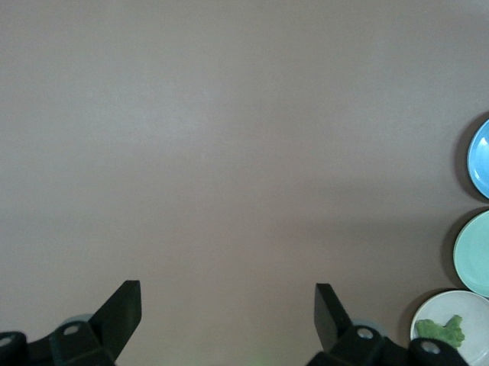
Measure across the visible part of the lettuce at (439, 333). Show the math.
Real span: about 9.8 cm
Endpoints: (418, 336), (462, 331)
Span in pixels = sqrt((462 - 418)^2 + (336 - 331)^2) = 44 px
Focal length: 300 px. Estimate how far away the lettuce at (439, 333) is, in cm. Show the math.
Distance from the camera = focal length * real span / span in pixels = 300 * 9.8 / 44 = 66.8 cm
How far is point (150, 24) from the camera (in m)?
0.579
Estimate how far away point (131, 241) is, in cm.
63.9
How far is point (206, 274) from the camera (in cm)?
64.7
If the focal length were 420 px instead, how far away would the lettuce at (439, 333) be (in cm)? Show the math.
Distance from the camera = focal length * real span / span in pixels = 420 * 9.8 / 44 = 93.5 cm
